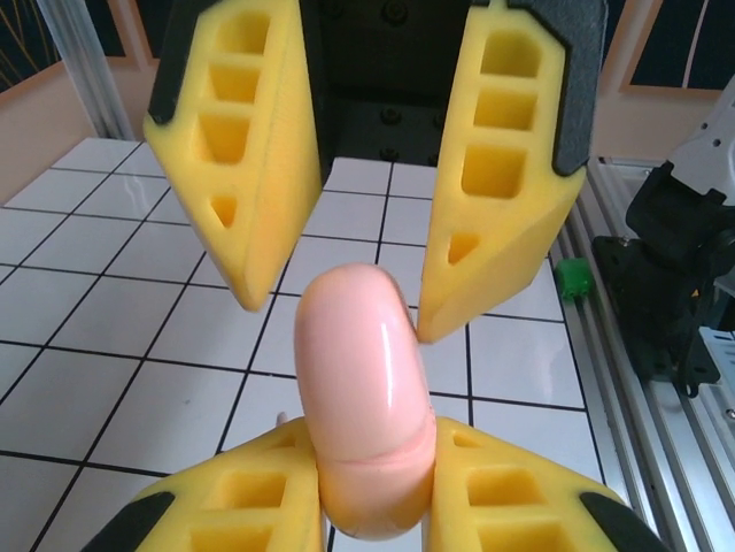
Q: Which is further off, the glossy pink charging case at 358,380 or the spot at 186,227?
A: the spot at 186,227
Q: How far does the tiled bench at 115,380 lie from the point of view of this shot?
A: The depth is 40.4 centimetres.
Q: Which is the closer of the two, the spot at 257,354 or the spot at 185,87?
A: It looks like the spot at 185,87 is nearer.
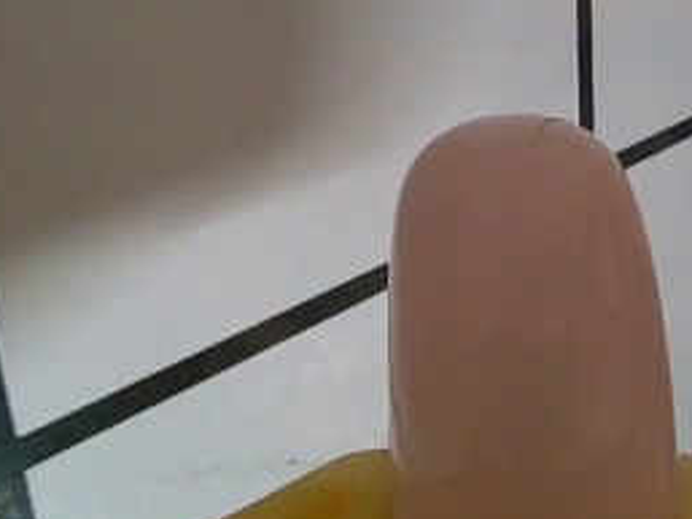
Q: Which is further off, the spot at 429,100 or the spot at 564,213?
A: the spot at 429,100
Q: How far does the pale pink charging case at 529,396 lie from the point of view of this shot?
A: The depth is 7.1 centimetres.
Q: Which is the closer of the two, the spot at 55,412 or the spot at 561,216?
A: It looks like the spot at 561,216 is nearer.
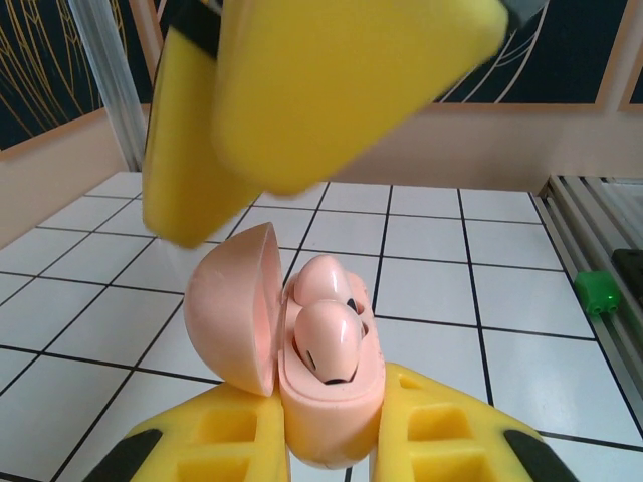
Q: Which is further off, the spot at 562,219 or the charging case at 327,402?
A: the spot at 562,219
Q: How far does the spot at 453,146 lie from the point of view of this shot?
A: The depth is 63.8 centimetres.
Q: Which is the closer of the two, the spot at 91,386 or the spot at 390,201?
A: It looks like the spot at 91,386 is nearer.
